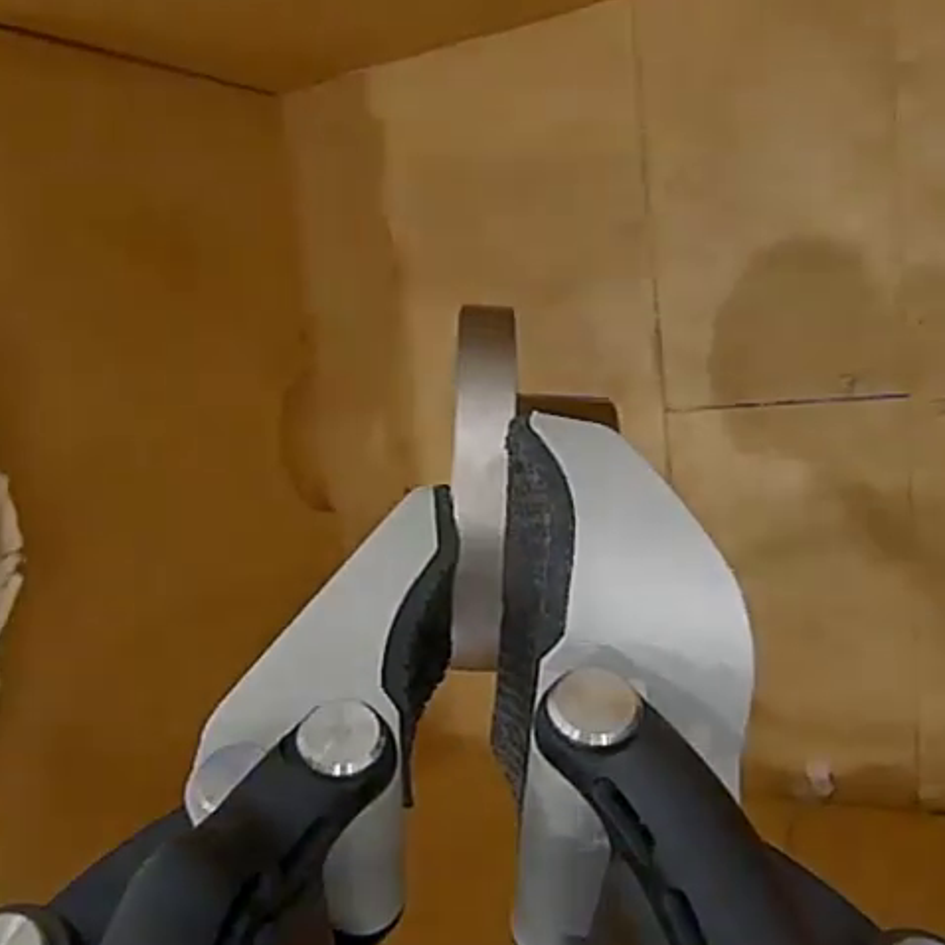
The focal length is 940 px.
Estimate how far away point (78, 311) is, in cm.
23.2
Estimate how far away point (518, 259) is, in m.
0.273
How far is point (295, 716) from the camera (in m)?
0.091
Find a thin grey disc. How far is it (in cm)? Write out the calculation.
Location: (479, 386)
Opposite edges: (474, 669), (488, 307)
Apparent span = sqrt((488 - 474)^2 + (669 - 307)^2) = 362 px
Physical span: about 4.8 cm
Depth = focal length * physical span / apparent span = 940 * 4.8 / 362 = 12.5 cm
